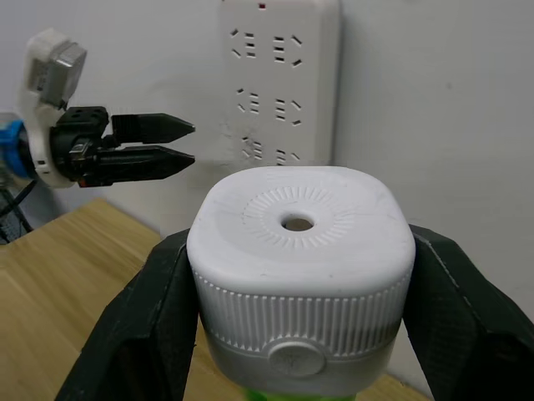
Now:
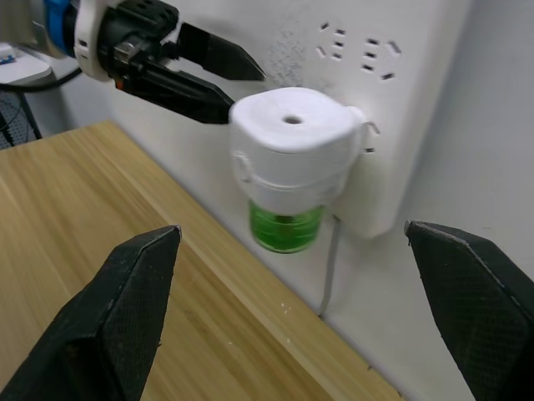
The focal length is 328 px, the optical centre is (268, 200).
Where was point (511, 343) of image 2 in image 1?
on the gripper
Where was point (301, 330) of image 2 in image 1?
hidden
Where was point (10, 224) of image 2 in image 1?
[23, 313]
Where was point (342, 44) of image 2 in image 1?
[257, 103]
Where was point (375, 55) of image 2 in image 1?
[283, 109]
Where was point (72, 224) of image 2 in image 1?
[80, 299]
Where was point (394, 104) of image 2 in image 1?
[307, 139]
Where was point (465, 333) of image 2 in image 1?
on the gripper
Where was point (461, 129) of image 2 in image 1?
[365, 144]
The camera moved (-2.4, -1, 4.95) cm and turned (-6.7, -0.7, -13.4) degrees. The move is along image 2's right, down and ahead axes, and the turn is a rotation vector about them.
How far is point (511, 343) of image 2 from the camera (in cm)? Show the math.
Match in image 1: it moves with the camera, so can't triangulate
Estimated depth ≈ 6.1 cm
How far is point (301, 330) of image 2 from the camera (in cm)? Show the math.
Match in image 1: hidden, so can't triangulate
Estimated depth ≈ 35.0 cm
